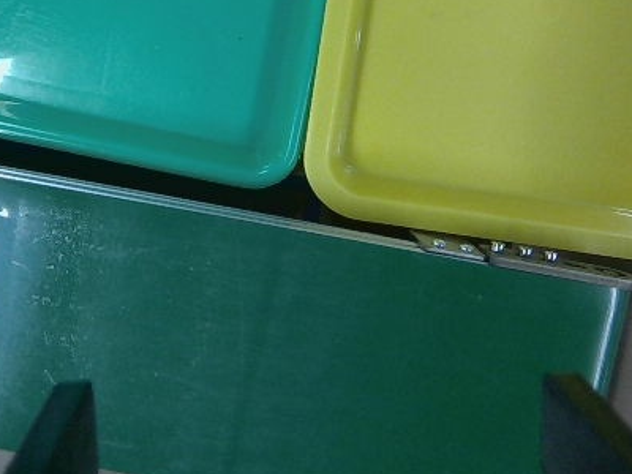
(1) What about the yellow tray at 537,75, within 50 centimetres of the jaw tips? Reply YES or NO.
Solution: YES
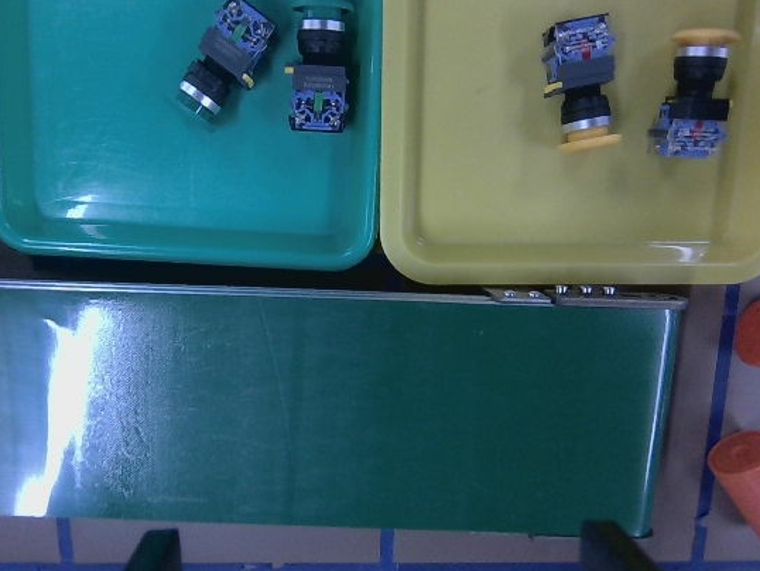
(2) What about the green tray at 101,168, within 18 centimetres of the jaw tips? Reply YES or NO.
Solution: NO
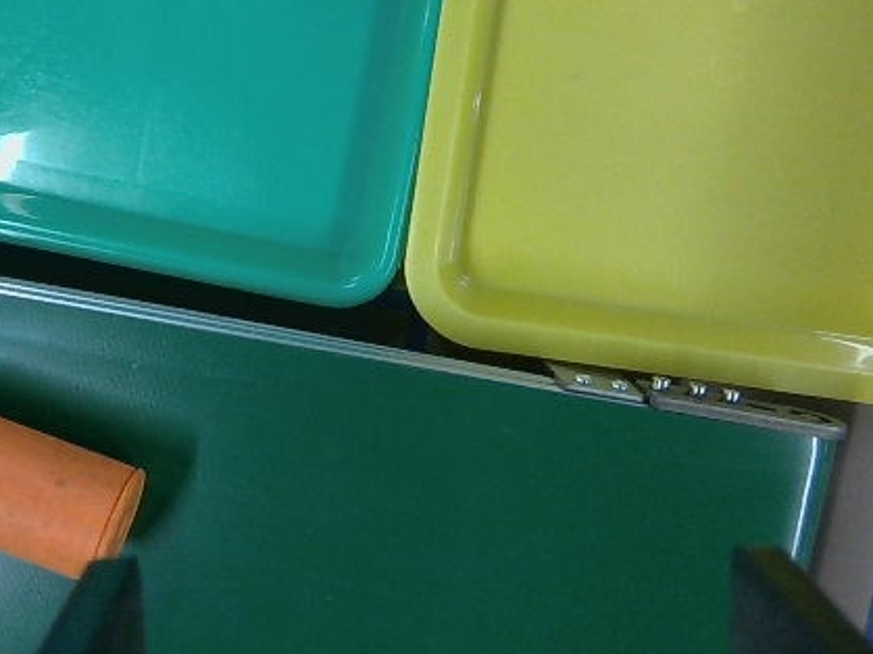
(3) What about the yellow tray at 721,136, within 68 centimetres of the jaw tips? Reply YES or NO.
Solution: YES
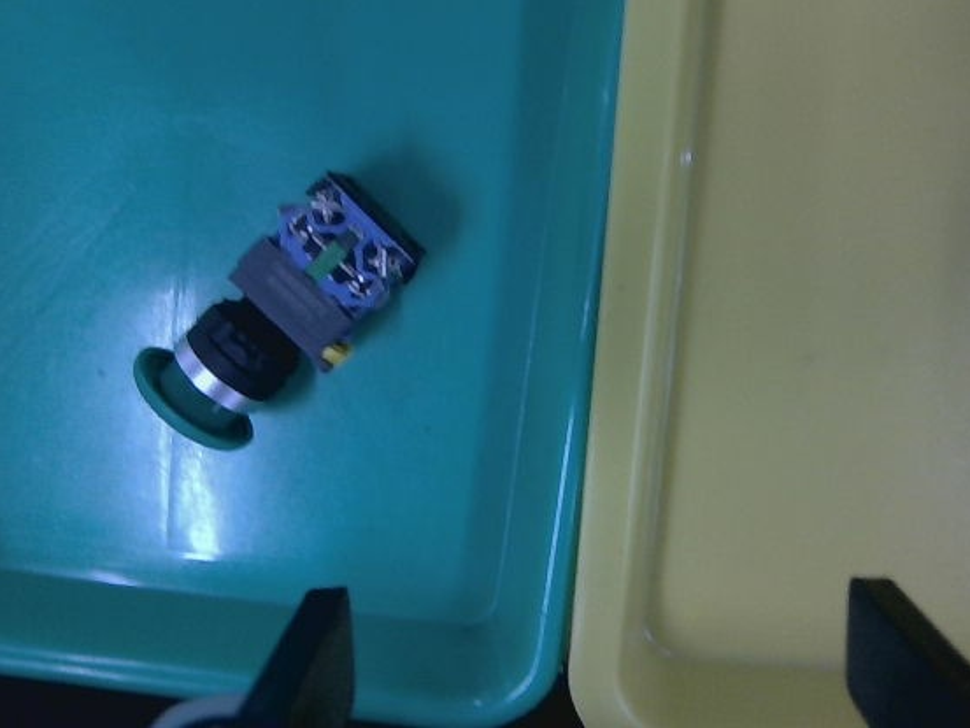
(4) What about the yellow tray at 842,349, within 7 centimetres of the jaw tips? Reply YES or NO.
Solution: NO
